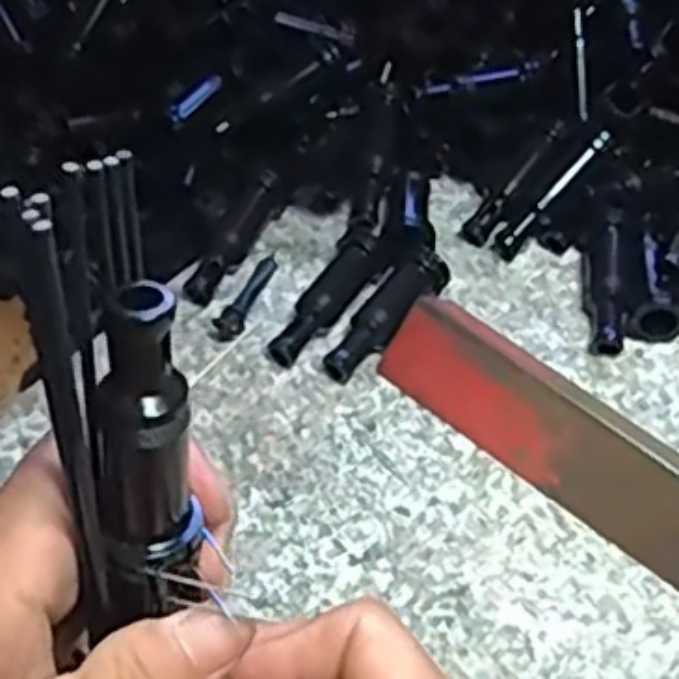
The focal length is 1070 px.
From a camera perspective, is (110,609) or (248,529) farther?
(248,529)

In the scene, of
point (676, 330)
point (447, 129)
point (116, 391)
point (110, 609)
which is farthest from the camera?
point (447, 129)

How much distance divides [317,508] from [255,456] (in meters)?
0.032

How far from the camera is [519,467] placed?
16.21 inches

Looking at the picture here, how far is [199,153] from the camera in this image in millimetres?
488

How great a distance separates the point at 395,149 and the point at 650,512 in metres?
0.206

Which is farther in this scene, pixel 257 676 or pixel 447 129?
pixel 447 129

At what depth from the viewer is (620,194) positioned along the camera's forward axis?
1.556 feet

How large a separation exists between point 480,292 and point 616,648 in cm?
16.5

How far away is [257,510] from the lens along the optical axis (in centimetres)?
39.8

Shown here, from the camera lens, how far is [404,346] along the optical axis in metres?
0.434

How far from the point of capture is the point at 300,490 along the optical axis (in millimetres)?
405

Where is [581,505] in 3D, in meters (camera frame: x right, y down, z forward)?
(0.090, 0.062, 0.398)

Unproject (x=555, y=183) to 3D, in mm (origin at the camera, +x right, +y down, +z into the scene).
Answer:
(96, -69, 471)

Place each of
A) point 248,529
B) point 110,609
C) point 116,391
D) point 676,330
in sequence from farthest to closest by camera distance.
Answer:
point 676,330 → point 248,529 → point 110,609 → point 116,391

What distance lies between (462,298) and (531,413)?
0.245 feet

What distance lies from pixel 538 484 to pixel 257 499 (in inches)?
4.20

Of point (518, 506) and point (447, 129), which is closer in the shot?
point (518, 506)

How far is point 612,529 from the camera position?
1.285 feet

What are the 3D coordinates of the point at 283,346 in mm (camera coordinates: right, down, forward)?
(-22, 3, 435)

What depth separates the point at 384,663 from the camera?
24.8cm

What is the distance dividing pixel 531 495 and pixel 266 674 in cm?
17.2

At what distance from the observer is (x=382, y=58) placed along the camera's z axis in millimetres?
519
